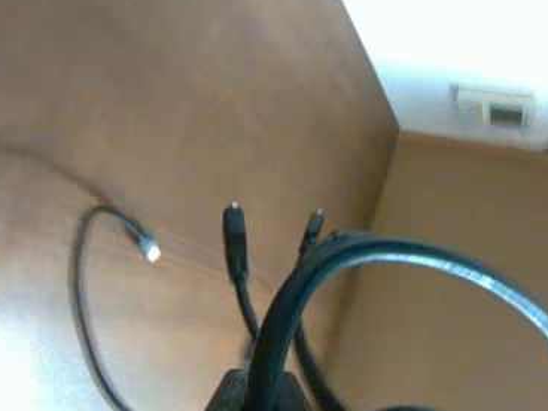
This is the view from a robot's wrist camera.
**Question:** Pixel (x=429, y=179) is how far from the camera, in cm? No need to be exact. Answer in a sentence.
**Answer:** The z-distance from the camera to pixel (x=429, y=179) is 106 centimetres.

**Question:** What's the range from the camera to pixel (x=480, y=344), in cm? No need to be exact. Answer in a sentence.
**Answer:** From the viewpoint of this photo, pixel (x=480, y=344) is 94 centimetres away.

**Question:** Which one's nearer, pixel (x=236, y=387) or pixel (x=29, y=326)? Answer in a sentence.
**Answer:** In this photo, of pixel (x=236, y=387) and pixel (x=29, y=326), the one closer to the camera is pixel (x=236, y=387).

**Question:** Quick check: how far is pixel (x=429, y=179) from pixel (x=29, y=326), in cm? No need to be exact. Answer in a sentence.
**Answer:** Between pixel (x=429, y=179) and pixel (x=29, y=326), the distance is 90 centimetres.

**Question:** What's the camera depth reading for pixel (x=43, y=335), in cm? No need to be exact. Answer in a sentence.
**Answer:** The distance between the lens and pixel (x=43, y=335) is 35 centimetres.

